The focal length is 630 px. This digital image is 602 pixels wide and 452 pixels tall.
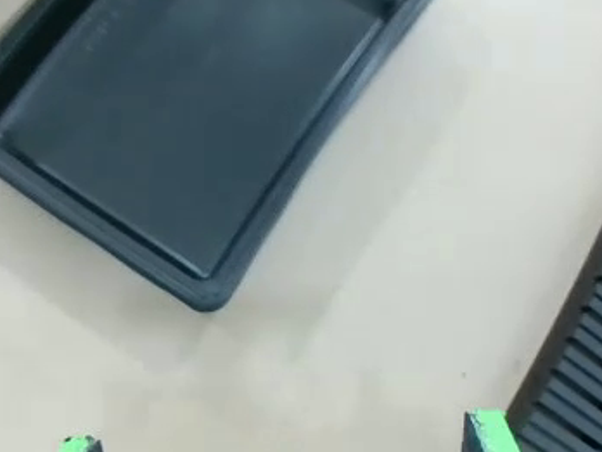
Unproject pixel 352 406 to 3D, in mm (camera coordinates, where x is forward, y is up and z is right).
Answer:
(251, -74, 21)

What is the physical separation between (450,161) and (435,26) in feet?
0.23

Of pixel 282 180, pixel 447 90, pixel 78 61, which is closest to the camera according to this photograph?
pixel 282 180

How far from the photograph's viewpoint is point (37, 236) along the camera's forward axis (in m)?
0.25

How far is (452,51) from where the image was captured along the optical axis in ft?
0.95

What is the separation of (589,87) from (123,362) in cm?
26.1

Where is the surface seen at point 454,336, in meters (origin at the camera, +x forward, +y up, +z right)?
(0.263, -0.047, 0.066)

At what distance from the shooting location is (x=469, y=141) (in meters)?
0.28

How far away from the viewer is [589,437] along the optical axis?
0.24 metres

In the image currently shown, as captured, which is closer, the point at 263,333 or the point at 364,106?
the point at 263,333

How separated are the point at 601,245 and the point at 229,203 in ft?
0.56

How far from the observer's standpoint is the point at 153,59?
26.4 cm

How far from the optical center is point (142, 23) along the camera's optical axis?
0.876 feet

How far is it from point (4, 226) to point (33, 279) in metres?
0.03

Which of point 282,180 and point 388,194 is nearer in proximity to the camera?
point 282,180

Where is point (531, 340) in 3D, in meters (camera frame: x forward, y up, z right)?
(0.268, -0.051, 0.105)

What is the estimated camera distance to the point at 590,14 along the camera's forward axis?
1.010 feet

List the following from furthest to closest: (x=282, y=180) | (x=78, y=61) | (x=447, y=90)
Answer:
(x=447, y=90) → (x=78, y=61) → (x=282, y=180)

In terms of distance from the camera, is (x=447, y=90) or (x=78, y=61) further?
(x=447, y=90)

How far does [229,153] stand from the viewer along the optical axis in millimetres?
260

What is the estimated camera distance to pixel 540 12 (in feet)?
0.99

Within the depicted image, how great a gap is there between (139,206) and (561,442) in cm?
20.3

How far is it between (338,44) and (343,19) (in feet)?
0.04
